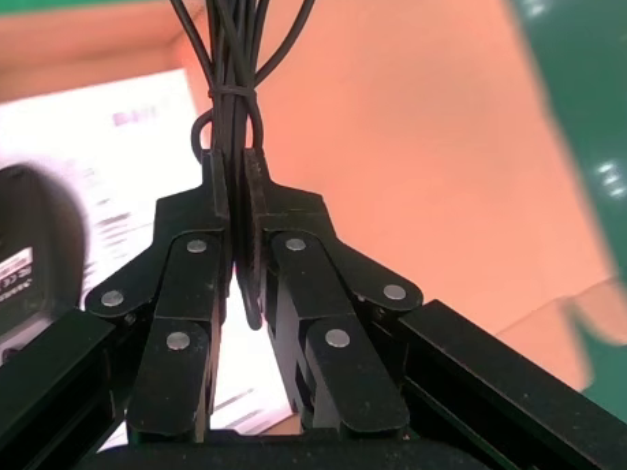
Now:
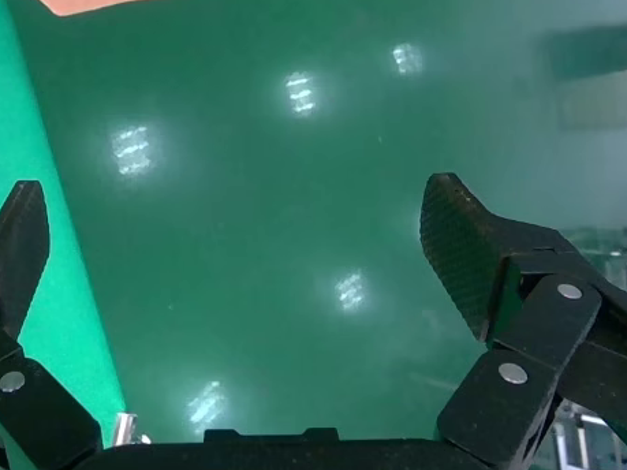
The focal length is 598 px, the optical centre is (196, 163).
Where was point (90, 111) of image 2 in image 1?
out of view
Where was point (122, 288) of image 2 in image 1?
out of view
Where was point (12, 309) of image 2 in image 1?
on the gripper
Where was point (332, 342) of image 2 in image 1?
out of view
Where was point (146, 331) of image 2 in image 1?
out of view
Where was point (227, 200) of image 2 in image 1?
out of view
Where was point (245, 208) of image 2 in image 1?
out of view
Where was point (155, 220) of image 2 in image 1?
out of view
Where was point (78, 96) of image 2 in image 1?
out of view
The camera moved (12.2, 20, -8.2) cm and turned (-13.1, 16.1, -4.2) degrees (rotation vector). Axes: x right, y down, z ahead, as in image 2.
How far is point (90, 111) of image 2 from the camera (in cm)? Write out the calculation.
Same point in image 1: out of view, so can't triangulate
Estimated depth ≈ 51.0 cm
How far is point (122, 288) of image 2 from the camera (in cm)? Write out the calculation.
Same point in image 1: out of view, so can't triangulate
Estimated depth ≈ 52.8 cm
